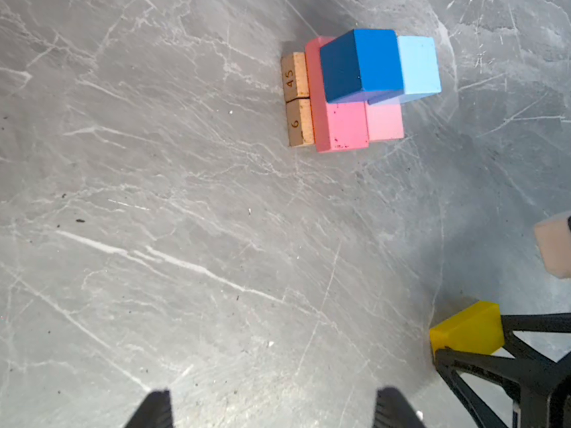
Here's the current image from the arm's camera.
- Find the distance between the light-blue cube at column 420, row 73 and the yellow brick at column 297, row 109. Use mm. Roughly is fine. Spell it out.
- seventy millimetres
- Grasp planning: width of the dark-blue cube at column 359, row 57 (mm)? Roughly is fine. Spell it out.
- forty-one millimetres
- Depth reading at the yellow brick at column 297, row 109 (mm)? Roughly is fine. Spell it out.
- two hundred fifty-eight millimetres
